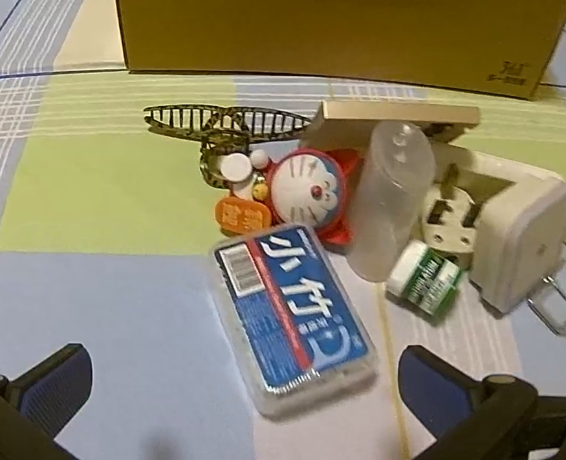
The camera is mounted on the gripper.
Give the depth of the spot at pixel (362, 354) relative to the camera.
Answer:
~8.6 inches.
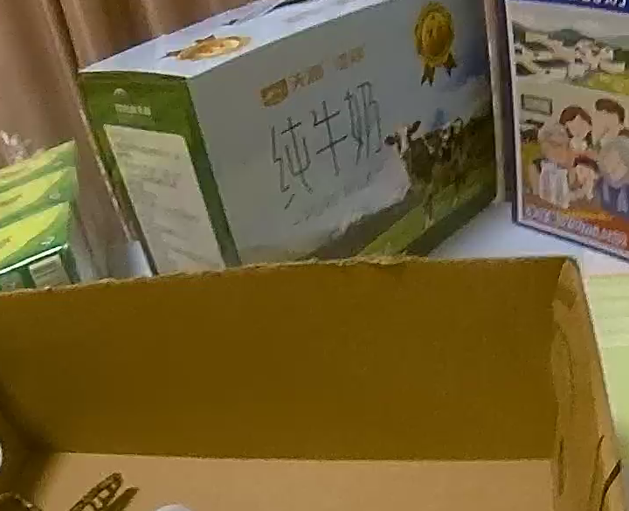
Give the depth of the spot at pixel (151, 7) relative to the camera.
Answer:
~48.9 inches.
